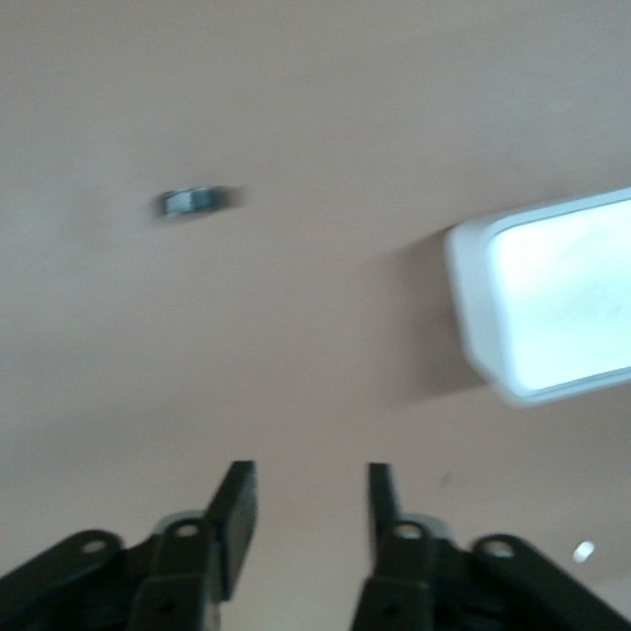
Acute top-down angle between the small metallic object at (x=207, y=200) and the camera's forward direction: 89 degrees
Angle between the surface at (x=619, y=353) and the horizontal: 1 degree
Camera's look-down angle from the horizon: 79 degrees
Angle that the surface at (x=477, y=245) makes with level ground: 88 degrees
